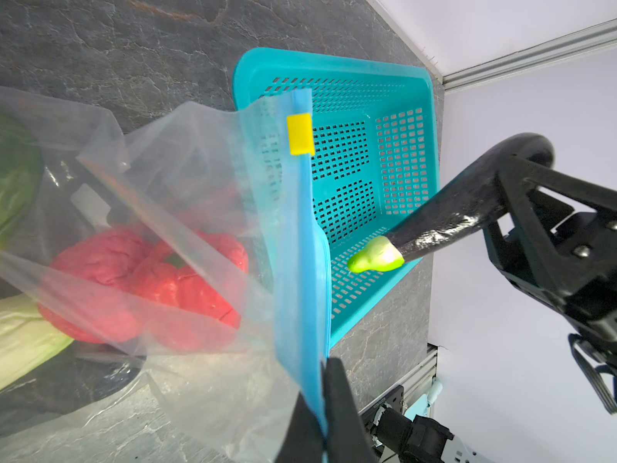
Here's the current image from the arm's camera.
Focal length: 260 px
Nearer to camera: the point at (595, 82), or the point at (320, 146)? the point at (320, 146)
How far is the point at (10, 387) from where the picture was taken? 199 millimetres
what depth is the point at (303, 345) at 77 millimetres
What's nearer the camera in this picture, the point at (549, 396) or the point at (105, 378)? the point at (105, 378)
